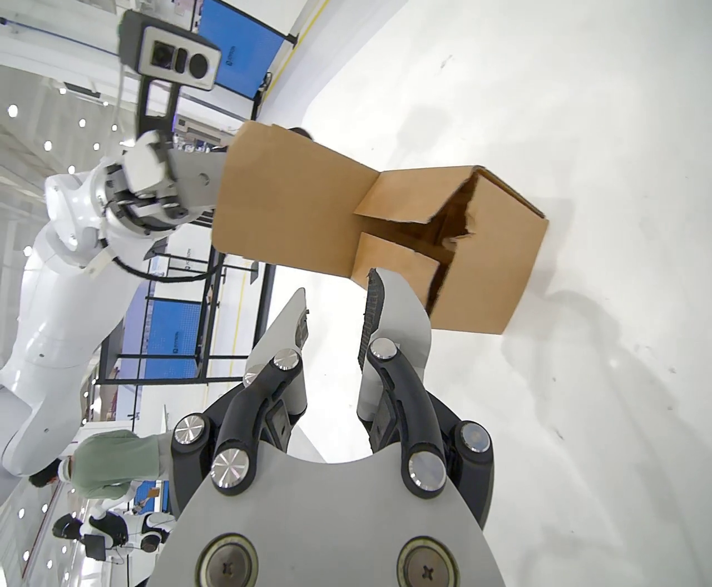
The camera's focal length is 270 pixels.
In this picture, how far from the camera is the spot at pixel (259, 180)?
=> I'd estimate 16.0cm.
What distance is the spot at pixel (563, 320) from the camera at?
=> Looks like 15.0cm.
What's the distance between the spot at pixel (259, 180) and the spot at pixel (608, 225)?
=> Looks like 20.2cm.
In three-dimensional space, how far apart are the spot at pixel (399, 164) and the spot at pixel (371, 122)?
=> Around 10.1cm, point to point.
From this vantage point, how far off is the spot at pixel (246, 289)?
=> 303.8cm or so.
